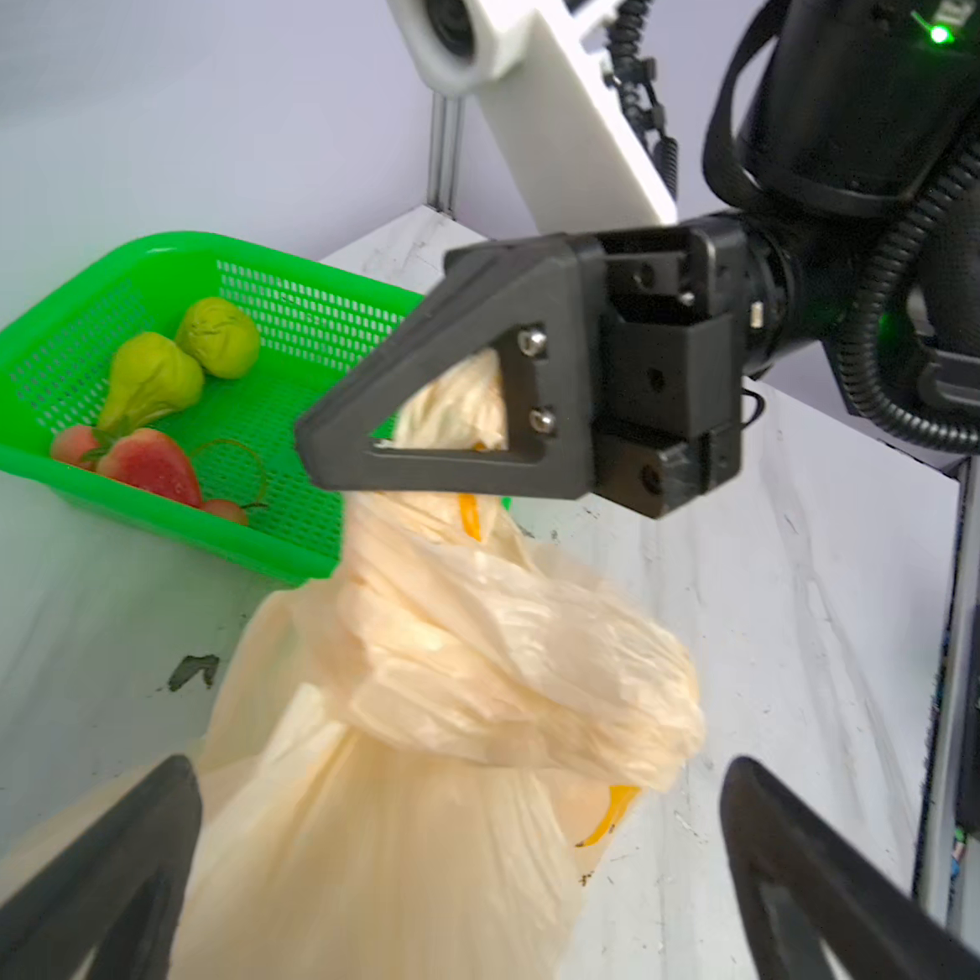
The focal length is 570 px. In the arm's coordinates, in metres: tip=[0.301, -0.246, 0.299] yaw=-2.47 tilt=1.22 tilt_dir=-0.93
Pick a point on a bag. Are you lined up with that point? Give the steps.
Bag: pixel (456, 701)
Spot straight below the gripper: (409, 962)
Offset right in the image ≈ 0.001 m
Offset up in the image ≈ 0.026 m
Image right, in the arm's axes = (cos(yaw), sin(yaw)) = (cos(-2.47), sin(-2.47)) = (-0.783, -0.622)
Image up, in the arm's axes = (-sin(yaw), cos(yaw)) = (0.622, -0.783)
Move = offset right * image right + offset up * image up = 0.001 * (-0.783, -0.622) + 0.026 * (0.622, -0.783) = (0.015, -0.021) m
New position = tip + move = (0.301, -0.246) + (0.015, -0.021) = (0.316, -0.267) m
Length of the move = sqrt(0.015^2 + (-0.021)^2) = 0.026 m
Lined up (within 0.02 m)? 0.026 >= 0.02, so no
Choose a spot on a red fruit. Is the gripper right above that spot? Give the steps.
Red fruit: pixel (148, 461)
Spot straight below the gripper: (409, 962)
Offset right in the image ≈ -0.204 m
Offset up in the image ≈ 0.258 m
Image right, in the arm's axes = (cos(yaw), sin(yaw)) = (cos(-2.47), sin(-2.47)) = (-0.783, -0.622)
Image up, in the arm's axes = (-sin(yaw), cos(yaw)) = (0.622, -0.783)
Move = offset right * image right + offset up * image up = -0.204 * (-0.783, -0.622) + 0.258 * (0.622, -0.783) = (0.320, -0.075) m
New position = tip + move = (0.301, -0.246) + (0.320, -0.075) = (0.621, -0.321) m
Length of the move = sqrt(0.320^2 + (-0.075)^2) = 0.329 m
Lined up (within 0.02 m)? 0.329 >= 0.02, so no
